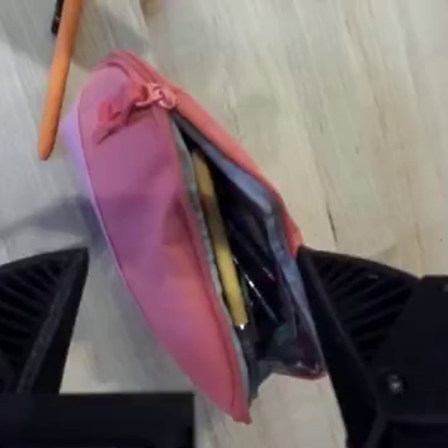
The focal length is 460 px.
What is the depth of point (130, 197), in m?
0.271
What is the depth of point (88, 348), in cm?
32.6
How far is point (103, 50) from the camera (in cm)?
31.4
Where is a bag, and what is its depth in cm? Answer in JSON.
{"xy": [202, 235], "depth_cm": 25.0}
